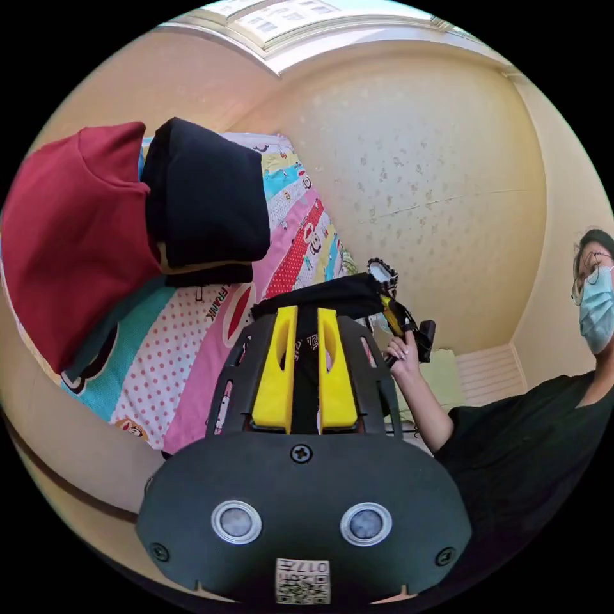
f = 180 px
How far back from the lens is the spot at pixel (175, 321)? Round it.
0.33 m
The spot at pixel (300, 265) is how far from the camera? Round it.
0.90 m
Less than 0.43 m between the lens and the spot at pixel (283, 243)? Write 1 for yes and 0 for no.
0
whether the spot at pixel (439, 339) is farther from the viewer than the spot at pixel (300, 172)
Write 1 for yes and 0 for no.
1
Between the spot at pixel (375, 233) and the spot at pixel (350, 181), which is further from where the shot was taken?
the spot at pixel (375, 233)
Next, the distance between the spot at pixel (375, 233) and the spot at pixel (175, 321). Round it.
1.71 m
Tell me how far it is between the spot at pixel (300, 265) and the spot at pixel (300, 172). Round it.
0.89 m
